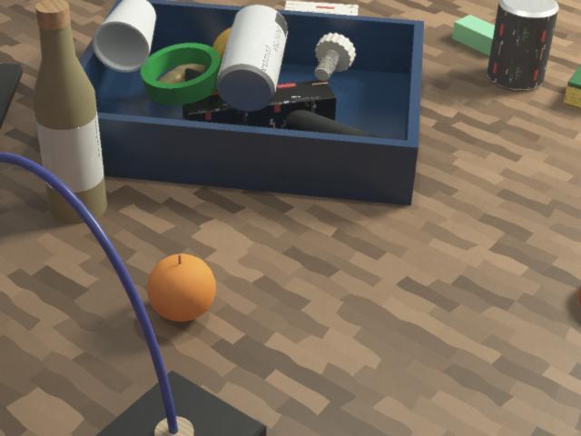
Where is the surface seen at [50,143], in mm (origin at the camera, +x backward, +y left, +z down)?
(-959, 236, -73)

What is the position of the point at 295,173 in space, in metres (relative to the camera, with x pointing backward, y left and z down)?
(-1.050, -0.005, -0.048)

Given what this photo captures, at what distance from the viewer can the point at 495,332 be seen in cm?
90.2

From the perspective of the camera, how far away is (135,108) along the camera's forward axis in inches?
47.13

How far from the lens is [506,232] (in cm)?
102.4

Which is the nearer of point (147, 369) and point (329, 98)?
point (147, 369)

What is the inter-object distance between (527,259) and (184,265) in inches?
13.93

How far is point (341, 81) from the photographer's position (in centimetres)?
126.4

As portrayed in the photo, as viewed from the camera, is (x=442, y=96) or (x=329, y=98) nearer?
(x=329, y=98)

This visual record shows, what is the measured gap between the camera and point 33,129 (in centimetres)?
115.9

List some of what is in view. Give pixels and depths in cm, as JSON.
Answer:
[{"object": "bolt", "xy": [333, 55], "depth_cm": 119.1}]

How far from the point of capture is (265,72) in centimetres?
106.4

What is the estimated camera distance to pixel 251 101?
42.92 inches

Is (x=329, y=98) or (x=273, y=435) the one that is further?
(x=329, y=98)

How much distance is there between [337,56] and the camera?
119.5 centimetres

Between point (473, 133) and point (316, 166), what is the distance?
0.240m

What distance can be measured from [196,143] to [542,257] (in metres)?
0.380

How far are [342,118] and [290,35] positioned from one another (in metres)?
0.155
